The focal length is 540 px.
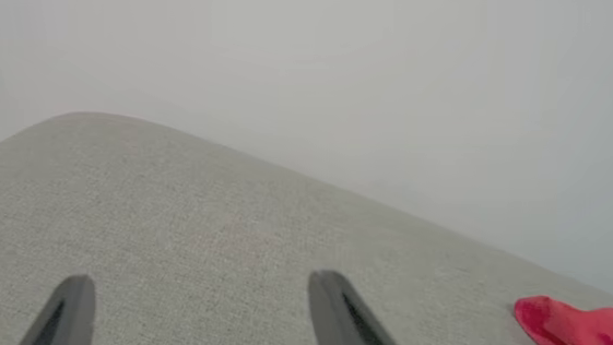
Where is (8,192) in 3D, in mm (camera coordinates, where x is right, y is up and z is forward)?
(-208, -12, 348)

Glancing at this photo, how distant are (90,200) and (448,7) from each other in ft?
1.503

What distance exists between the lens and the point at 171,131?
1.799ft

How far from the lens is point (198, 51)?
2.256 ft

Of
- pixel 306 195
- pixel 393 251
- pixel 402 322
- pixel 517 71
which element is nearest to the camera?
pixel 402 322

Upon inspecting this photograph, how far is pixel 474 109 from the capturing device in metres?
0.682

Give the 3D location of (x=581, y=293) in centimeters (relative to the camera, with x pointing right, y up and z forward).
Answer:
(24.0, -10.8, 50.6)

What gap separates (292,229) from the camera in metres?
0.413

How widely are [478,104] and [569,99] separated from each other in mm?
95

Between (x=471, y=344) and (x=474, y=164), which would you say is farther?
(x=474, y=164)

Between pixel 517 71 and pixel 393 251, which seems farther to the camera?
pixel 517 71

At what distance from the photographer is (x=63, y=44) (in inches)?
27.65

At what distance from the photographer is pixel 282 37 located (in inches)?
26.50

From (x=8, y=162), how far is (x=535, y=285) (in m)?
0.445

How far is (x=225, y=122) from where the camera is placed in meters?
0.717

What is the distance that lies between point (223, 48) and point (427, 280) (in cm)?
40.8

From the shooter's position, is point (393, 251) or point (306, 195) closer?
point (393, 251)

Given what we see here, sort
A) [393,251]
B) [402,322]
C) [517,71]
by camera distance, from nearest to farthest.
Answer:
[402,322]
[393,251]
[517,71]

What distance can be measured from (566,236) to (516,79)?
0.214 meters

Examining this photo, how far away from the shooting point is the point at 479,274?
0.453 meters

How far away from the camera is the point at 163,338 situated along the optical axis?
10.47 inches

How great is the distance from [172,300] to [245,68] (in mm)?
445

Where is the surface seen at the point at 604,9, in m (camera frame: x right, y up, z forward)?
(0.304, 0.166, 0.634)
